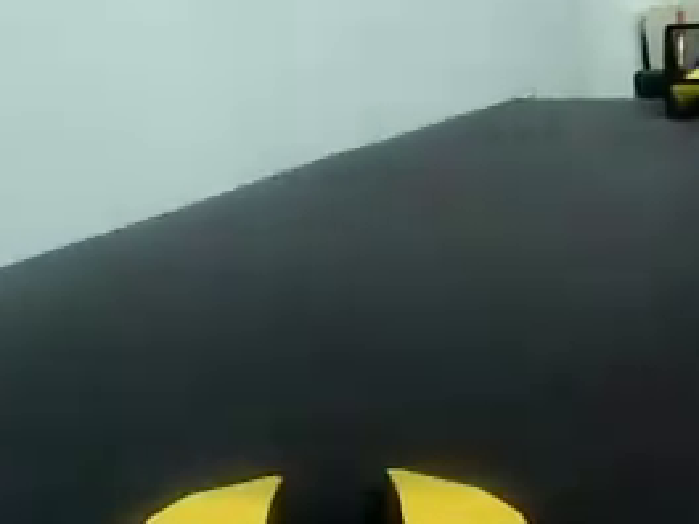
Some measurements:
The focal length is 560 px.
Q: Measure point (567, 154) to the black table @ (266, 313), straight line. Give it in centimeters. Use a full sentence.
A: The distance of point (567, 154) from the black table @ (266, 313) is about 28.7 cm.
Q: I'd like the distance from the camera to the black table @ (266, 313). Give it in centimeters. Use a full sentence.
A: The z-distance from the camera to the black table @ (266, 313) is 22.6 cm.
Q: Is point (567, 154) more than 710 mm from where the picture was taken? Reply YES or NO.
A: NO
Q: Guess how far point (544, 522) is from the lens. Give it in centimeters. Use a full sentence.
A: Seen from the camera, point (544, 522) lies at a depth of 10.1 cm.
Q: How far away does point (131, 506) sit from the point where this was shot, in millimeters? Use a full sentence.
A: Point (131, 506) appears at a camera distance of 124 mm.
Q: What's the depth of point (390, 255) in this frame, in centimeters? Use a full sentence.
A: In camera coordinates, point (390, 255) has a depth of 26.7 cm.
